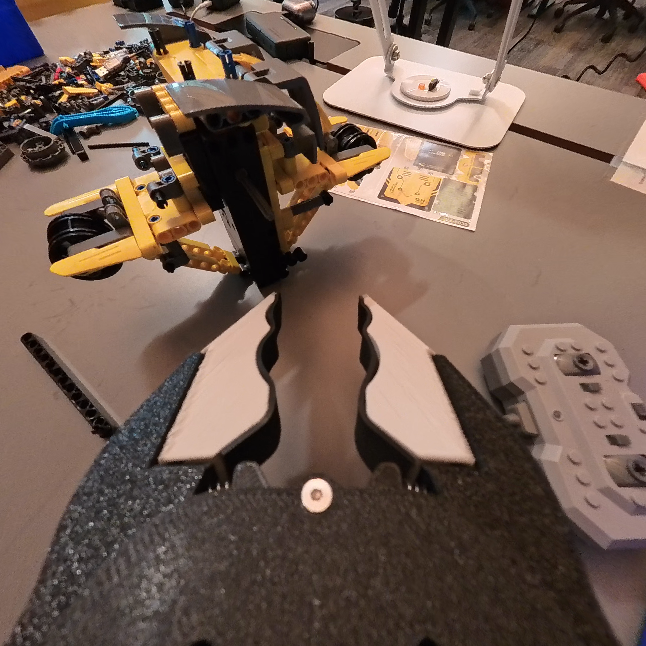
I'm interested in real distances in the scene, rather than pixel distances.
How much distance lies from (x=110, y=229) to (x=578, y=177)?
40.6 cm

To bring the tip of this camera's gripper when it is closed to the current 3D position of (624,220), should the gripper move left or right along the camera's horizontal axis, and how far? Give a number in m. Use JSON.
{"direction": "right", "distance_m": 0.270}

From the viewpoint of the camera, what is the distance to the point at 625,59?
6.934 feet

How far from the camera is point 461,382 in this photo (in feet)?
0.27

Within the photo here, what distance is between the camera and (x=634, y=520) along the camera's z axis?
0.365 ft

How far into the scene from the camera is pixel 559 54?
85.23 inches

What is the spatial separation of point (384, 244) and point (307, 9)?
53.3 cm

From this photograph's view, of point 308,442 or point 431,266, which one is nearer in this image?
point 308,442

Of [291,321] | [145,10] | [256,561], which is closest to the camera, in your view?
[256,561]

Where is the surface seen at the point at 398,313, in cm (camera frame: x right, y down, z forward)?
(5.5, -0.7, 19.9)

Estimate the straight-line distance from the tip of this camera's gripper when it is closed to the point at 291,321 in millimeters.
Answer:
51

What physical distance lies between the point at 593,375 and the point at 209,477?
181 millimetres

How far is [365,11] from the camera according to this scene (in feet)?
7.97

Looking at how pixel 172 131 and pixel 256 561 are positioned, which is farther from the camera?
pixel 172 131

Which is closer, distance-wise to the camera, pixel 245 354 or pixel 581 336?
pixel 245 354

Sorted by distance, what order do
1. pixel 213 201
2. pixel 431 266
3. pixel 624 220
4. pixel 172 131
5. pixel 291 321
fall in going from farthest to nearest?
pixel 624 220 → pixel 431 266 → pixel 291 321 → pixel 213 201 → pixel 172 131

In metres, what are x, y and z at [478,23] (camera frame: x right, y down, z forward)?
(1.419, -2.726, 2.466)

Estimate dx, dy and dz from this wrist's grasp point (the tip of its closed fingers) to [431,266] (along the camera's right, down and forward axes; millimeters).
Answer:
(88, -31, 67)

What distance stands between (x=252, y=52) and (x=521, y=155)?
0.30 metres

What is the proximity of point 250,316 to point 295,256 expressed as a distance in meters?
0.10

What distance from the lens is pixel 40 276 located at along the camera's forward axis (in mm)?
216

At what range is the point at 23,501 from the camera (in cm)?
14.4

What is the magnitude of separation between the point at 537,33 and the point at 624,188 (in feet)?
11.73

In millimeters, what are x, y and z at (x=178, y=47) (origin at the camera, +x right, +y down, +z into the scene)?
(-69, -132, 130)

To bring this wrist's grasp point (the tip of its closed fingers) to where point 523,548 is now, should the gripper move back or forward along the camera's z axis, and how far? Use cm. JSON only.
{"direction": "back", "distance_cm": 10.4}

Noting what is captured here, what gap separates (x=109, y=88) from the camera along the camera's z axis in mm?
357

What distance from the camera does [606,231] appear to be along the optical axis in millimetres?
237
